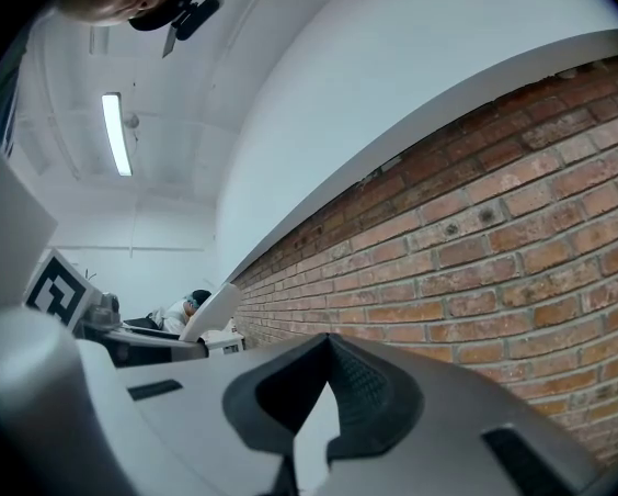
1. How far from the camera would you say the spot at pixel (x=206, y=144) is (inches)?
75.5 in
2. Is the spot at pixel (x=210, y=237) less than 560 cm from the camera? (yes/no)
yes
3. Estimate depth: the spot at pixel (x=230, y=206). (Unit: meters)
1.699 m
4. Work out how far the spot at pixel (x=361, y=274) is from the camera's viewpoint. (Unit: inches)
20.2 in
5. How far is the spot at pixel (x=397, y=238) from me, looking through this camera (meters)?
0.417 m
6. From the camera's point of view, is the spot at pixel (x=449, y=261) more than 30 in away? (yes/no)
no
